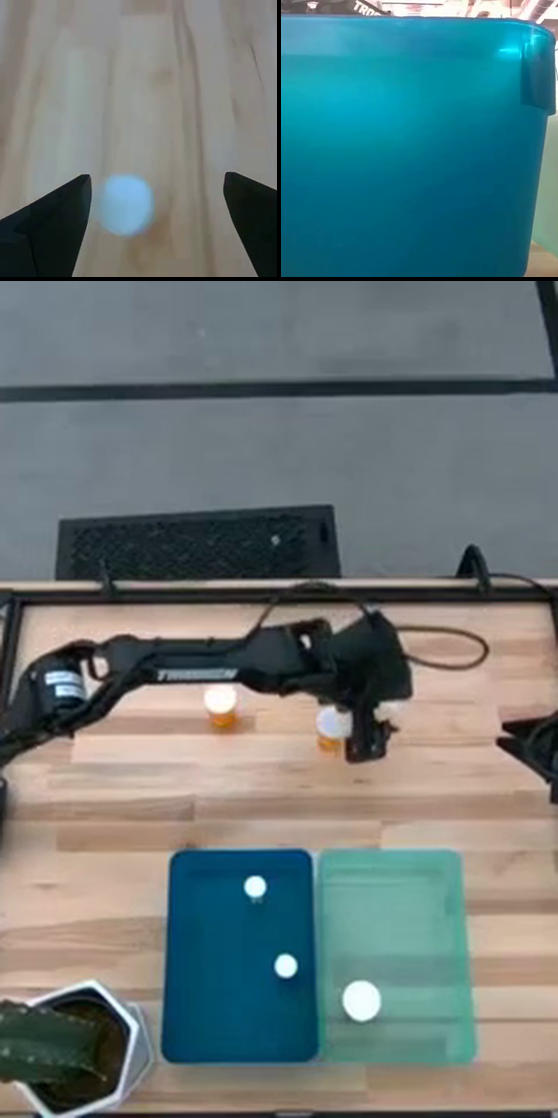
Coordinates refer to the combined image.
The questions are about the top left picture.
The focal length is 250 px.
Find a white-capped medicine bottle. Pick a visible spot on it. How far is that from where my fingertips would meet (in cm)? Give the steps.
Where the fingertips would meet: pixel (156, 184), depth ≈ 11.0 cm
White-capped medicine bottle: pixel (125, 204), depth ≈ 11.0 cm
Forward = object depth - fingertip depth = 11.0 - 11.0 = 0.0 cm
Right of the fingertips ≈ -1.4 cm
Down from the fingertips ≈ 0.9 cm
Distance = √(forward² + right² + down²) = √(0.0² + (-1.4)² + 0.9²) = 1.7 cm
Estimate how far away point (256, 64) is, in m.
0.20
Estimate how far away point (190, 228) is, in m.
0.16
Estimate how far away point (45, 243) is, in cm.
6.5
